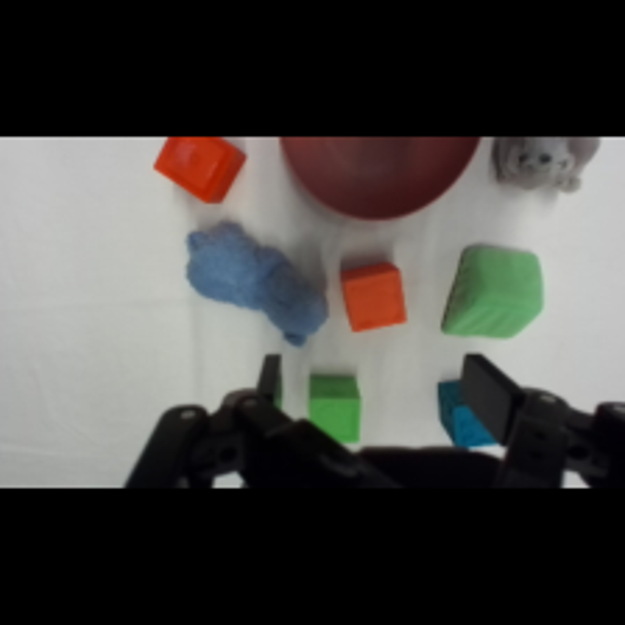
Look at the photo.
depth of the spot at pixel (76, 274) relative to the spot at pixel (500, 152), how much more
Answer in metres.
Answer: Just about 0.060 m.
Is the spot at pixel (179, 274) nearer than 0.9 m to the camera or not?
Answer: yes
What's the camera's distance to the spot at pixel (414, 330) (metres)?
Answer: 0.398 m, roughly.
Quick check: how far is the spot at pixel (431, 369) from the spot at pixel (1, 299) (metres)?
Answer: Roughly 0.512 m.
